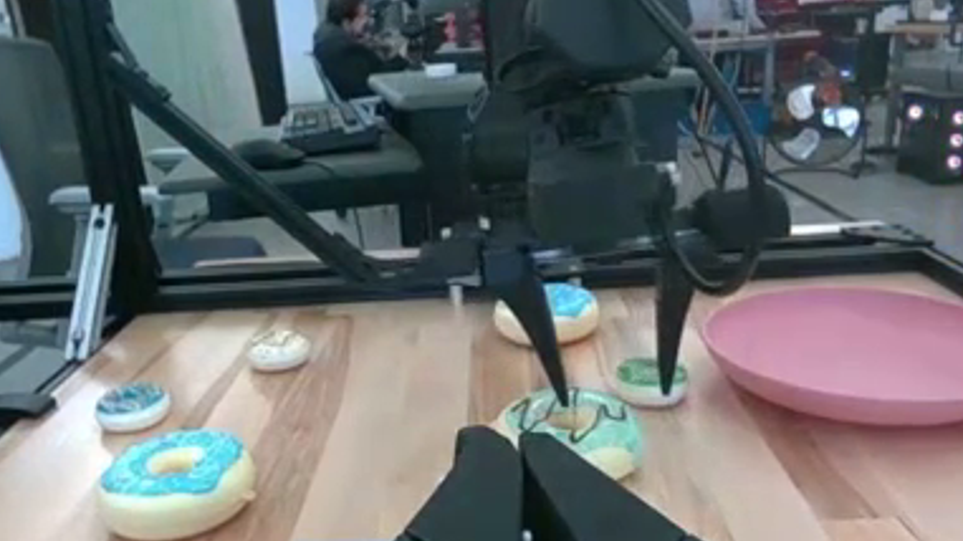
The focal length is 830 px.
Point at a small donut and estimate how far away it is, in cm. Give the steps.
Location: (135, 405)
Edge pixels: (97, 407), (168, 407)
Size in the image = 168 - 97 = 71 px
Actual size ≈ 4.6 cm
Depth = focal length × actual size / size in the image = 830 × 4.6 / 71 = 53.8 cm
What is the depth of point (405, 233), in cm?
116.7
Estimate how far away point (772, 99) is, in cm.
388.4
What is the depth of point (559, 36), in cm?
33.3
